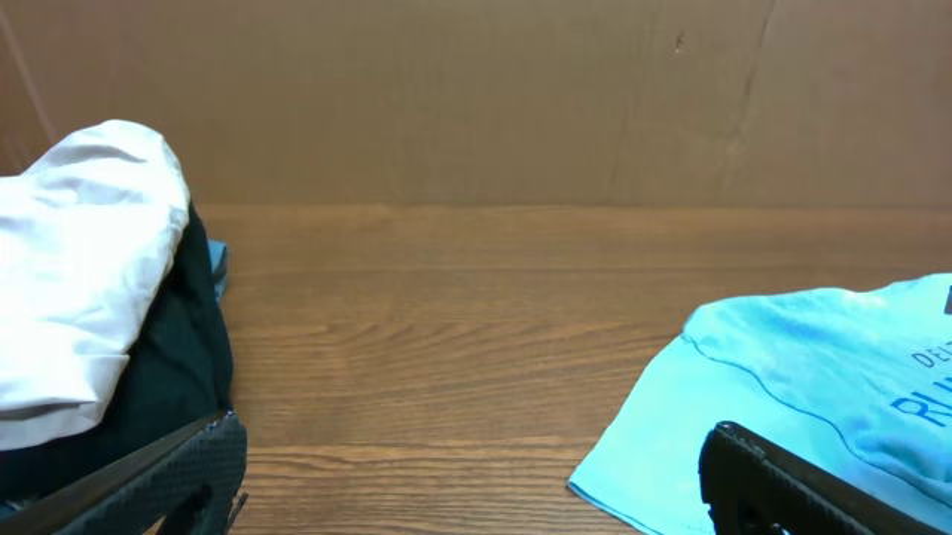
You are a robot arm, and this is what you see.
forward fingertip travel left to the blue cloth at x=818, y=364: 21.8 centimetres.
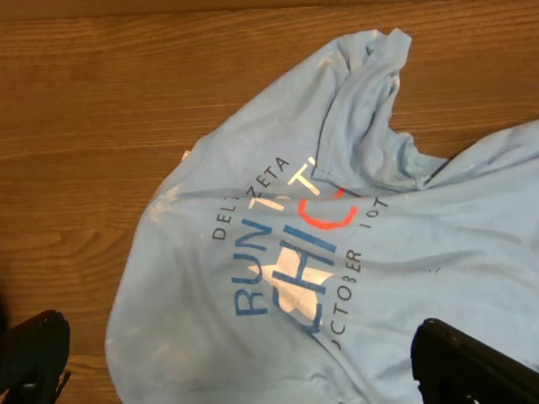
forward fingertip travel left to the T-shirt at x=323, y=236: 24.0 centimetres.
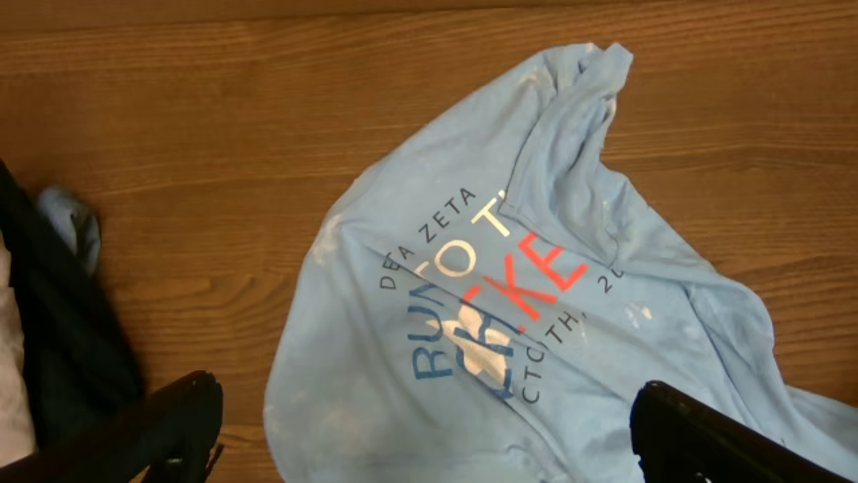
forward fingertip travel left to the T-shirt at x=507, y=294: 23.9 centimetres.
